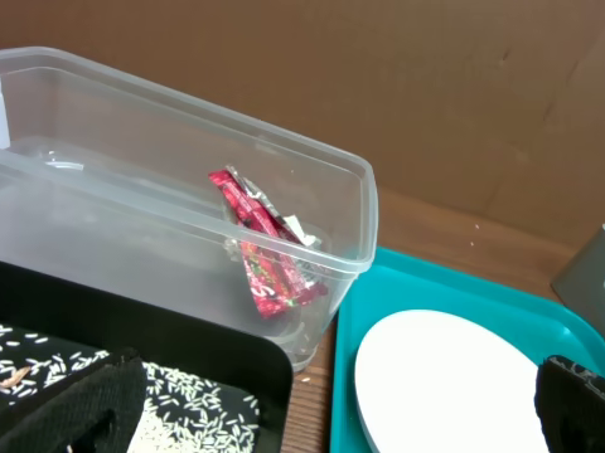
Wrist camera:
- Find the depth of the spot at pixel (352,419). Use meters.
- 0.270 m
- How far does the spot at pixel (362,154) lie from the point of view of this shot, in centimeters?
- 60.3 cm
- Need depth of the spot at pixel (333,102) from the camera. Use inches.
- 22.4 in
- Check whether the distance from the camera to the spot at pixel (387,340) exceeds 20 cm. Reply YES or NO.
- YES
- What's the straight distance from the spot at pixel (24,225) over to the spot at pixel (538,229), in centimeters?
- 67.8 cm
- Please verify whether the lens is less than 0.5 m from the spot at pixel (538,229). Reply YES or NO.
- NO
